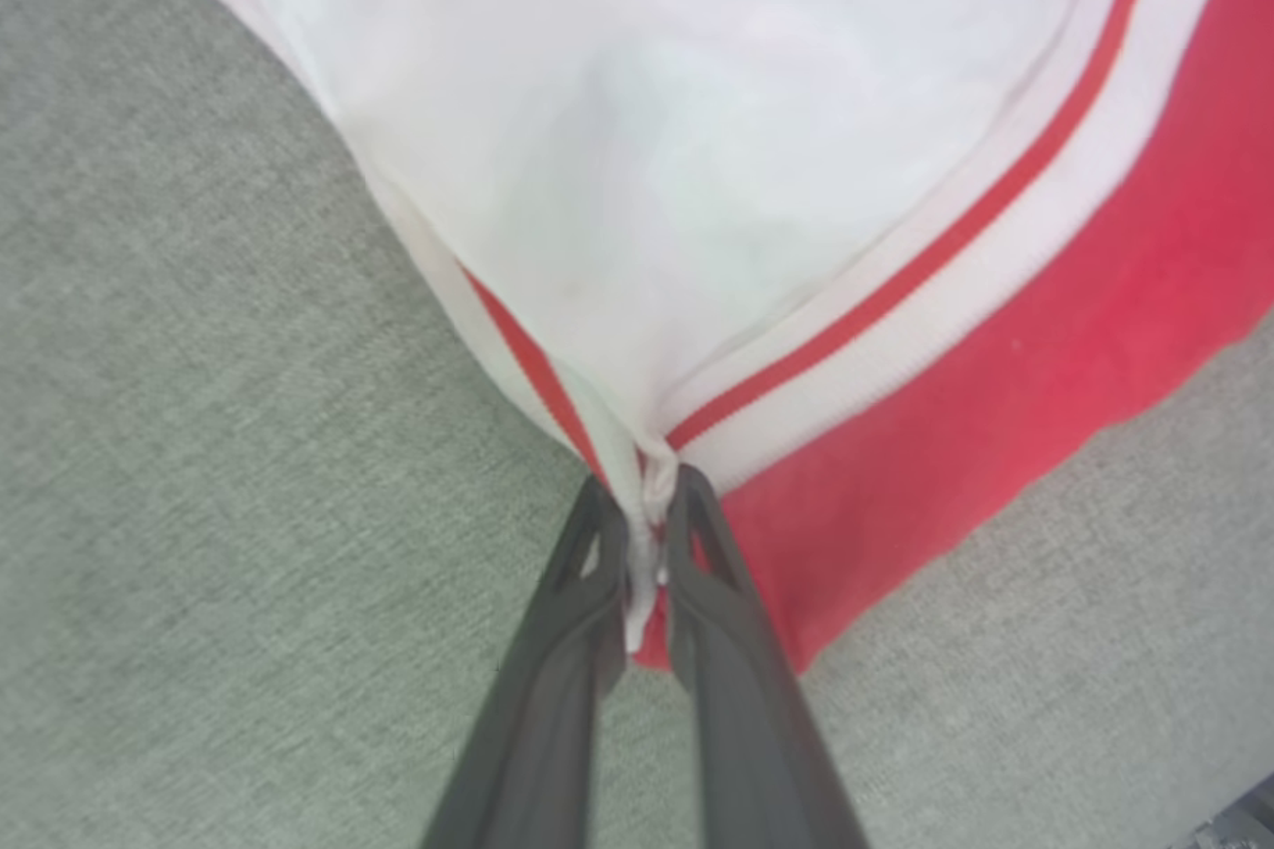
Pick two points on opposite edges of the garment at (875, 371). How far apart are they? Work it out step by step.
Actual size: about 9.4 cm
Endpoints: (875, 18), (875, 600)
Apparent size = 600 - 18 = 582 px
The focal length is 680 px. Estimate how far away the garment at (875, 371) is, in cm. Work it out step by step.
Distance = focal length * actual size / apparent size = 680 * 9.4 / 582 = 11.0 cm
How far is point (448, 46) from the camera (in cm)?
9.4
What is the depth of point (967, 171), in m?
0.106
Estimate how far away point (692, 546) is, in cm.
9.4
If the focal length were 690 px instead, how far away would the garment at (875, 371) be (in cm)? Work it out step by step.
Distance = focal length * actual size / apparent size = 690 * 9.4 / 582 = 11.1 cm
